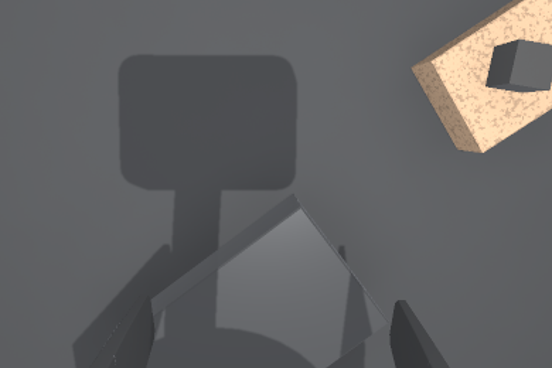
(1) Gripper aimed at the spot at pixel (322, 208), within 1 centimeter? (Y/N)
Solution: N
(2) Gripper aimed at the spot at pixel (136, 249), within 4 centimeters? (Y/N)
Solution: N
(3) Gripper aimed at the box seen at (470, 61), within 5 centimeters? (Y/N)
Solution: N
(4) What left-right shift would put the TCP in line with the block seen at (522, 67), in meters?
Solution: For the fingers to line up with the block seen at (522, 67), the hand should shift 0.108 meters to the right.
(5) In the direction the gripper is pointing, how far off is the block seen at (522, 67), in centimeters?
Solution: Measured along the approach axis, the fingertips are short of the block seen at (522, 67) by 8.1 centimeters.
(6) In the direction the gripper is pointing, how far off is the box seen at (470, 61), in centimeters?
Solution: Only counting the approach direction, the box seen at (470, 61) is forward of the fingertip plane by 10.0 centimeters.
